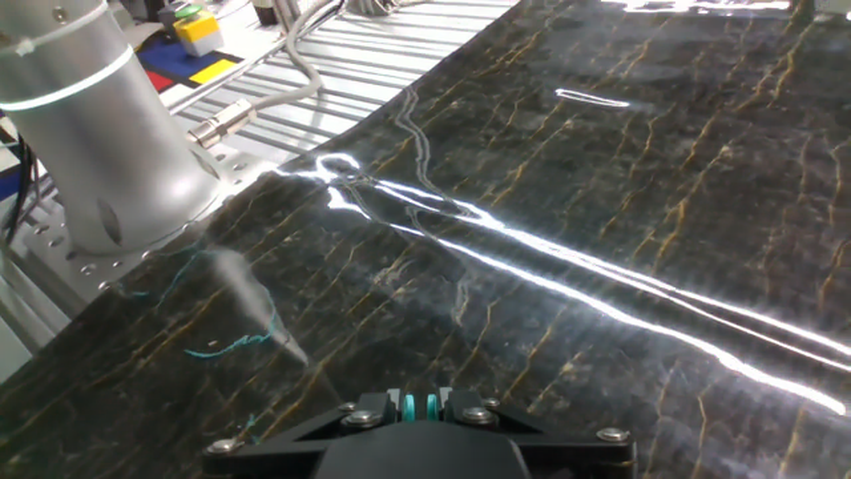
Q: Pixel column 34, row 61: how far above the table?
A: It's 7.7 inches up.
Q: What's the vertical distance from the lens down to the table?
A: The camera is at 12.4 inches.
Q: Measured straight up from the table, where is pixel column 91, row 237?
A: It's 1.1 inches up.
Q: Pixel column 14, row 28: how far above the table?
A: It's 8.8 inches up.
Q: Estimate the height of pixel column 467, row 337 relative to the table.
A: It's 0.0 inches up.
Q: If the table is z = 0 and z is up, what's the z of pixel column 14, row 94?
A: It's 6.8 inches up.
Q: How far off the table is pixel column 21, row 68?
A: Its height is 7.6 inches.
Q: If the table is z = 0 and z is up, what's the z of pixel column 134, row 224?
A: It's 1.3 inches up.
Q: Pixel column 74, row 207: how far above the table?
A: Its height is 2.2 inches.
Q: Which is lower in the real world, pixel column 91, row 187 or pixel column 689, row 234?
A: It's pixel column 689, row 234.
